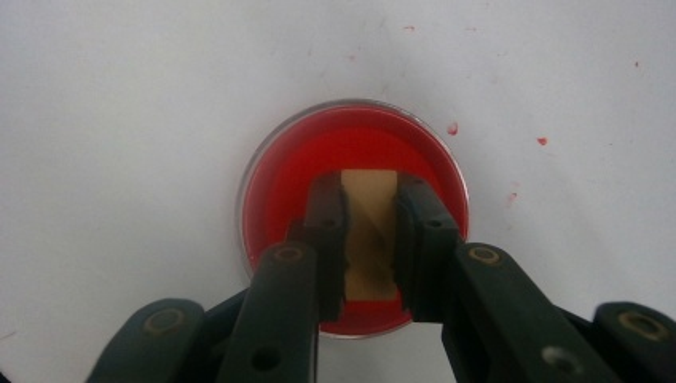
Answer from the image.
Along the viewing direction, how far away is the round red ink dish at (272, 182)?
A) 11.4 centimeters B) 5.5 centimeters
A) 11.4 centimeters
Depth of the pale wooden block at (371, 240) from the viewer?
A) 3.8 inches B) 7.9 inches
A) 3.8 inches
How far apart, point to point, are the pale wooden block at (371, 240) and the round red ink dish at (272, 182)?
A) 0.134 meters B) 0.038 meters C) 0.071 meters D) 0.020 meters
B) 0.038 meters
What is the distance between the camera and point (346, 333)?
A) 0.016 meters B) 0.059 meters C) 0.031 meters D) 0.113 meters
D) 0.113 meters
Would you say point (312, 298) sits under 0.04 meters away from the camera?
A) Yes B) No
B) No
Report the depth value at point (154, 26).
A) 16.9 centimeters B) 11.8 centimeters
B) 11.8 centimeters
